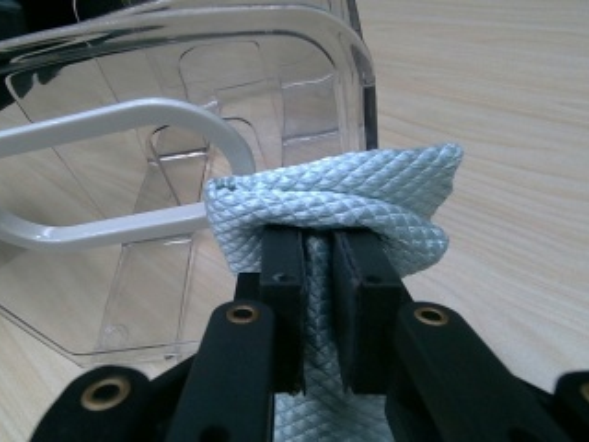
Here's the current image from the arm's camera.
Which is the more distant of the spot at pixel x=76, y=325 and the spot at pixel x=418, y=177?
the spot at pixel x=76, y=325
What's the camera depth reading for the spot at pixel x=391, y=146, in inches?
~10.6 inches
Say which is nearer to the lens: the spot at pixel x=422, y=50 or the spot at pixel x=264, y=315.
the spot at pixel x=264, y=315
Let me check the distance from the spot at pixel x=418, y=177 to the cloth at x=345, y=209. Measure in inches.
~0.7 inches
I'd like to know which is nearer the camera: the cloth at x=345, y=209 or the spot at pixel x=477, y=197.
the cloth at x=345, y=209
